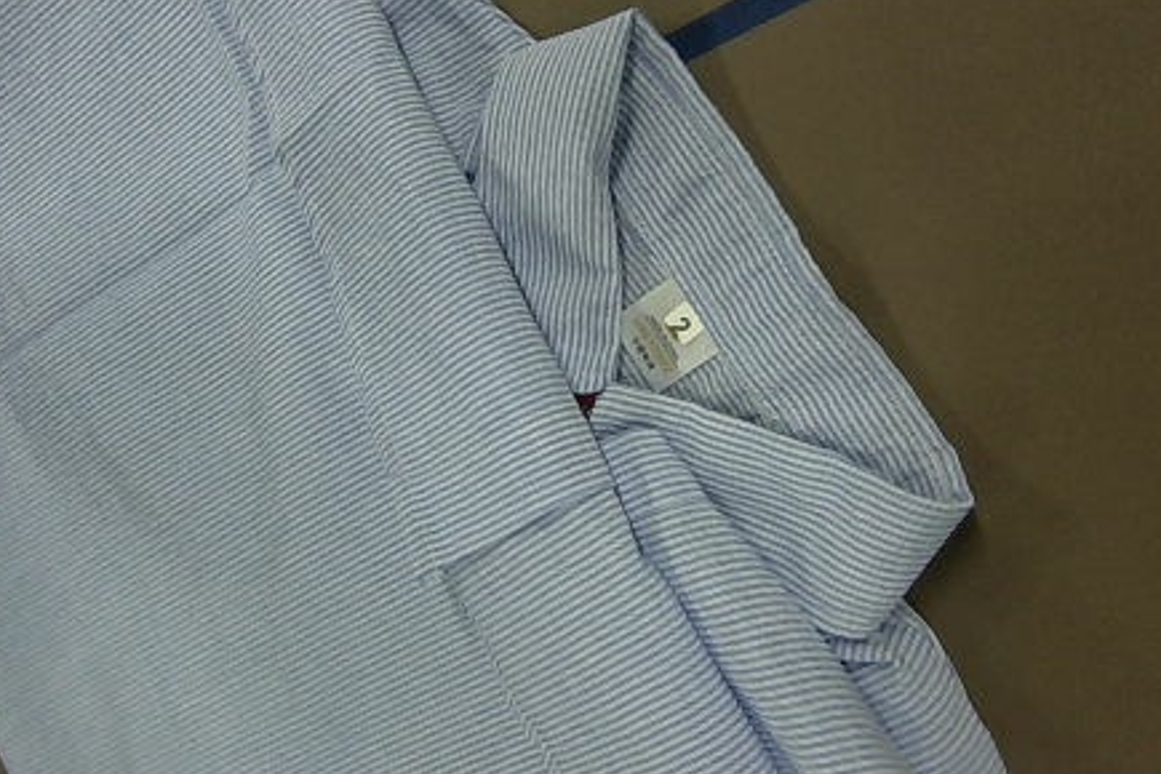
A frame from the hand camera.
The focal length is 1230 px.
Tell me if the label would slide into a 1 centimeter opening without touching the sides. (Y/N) N.
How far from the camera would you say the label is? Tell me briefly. Somewhere near 34.3 centimeters.
